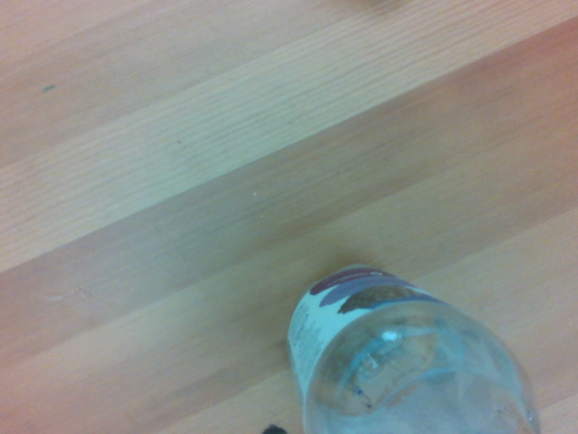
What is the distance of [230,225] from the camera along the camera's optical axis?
29.0 cm

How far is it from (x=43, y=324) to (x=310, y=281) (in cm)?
12.7

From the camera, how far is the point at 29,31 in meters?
0.282

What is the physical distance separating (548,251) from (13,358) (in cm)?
26.2

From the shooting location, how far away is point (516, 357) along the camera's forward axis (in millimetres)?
301

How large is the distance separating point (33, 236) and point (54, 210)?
0.050 feet

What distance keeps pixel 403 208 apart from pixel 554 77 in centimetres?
9.9

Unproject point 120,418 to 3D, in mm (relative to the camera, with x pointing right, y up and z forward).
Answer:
(-79, -95, 287)

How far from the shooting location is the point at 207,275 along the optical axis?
29.0 cm

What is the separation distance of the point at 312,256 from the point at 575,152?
0.141 metres

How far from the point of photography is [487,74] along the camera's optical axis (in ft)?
0.978

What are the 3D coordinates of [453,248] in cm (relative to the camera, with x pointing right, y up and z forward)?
(8.1, -1.6, 29.8)

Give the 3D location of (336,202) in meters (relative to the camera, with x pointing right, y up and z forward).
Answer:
(0.023, 0.007, 0.294)

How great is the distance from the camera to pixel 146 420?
288 millimetres

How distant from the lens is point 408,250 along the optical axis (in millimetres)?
297

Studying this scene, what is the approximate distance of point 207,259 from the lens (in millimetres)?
290

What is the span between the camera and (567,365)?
0.304m

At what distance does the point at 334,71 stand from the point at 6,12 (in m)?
0.154
